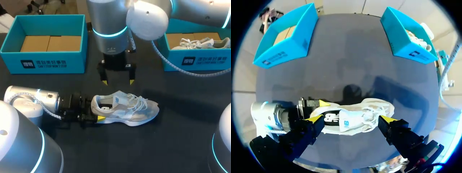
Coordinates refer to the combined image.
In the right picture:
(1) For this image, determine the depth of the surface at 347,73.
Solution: The surface at 347,73 lies at roughly 11.3 inches from the camera.
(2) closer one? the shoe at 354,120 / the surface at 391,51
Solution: Between the shoe at 354,120 and the surface at 391,51, the one more in the foreground is the shoe at 354,120.
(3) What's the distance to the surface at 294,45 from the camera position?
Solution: The z-distance from the camera to the surface at 294,45 is 6.9 inches.
